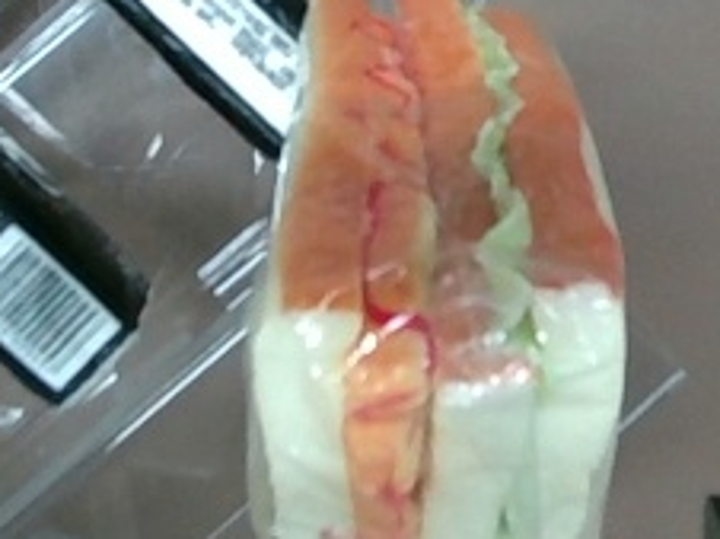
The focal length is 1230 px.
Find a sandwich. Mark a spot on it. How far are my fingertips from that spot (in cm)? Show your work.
Where the fingertips would meet: at (357, 510), depth ≈ 15.5 cm
Sandwich: at (438, 342), depth ≈ 16.3 cm
Ahead = object depth − fingertip depth = 16.3 − 15.5 = 0.8 cm
Right of the fingertips ≈ 1.0 cm
Down from the fingertips ≈ -1.9 cm
Total distance = √(ahead² + right² + down²) = √(0.8² + 1.0² + (-1.9)²) = 2.3 cm
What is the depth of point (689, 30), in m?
0.426
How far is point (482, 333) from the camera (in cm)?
16.2
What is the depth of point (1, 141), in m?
0.286
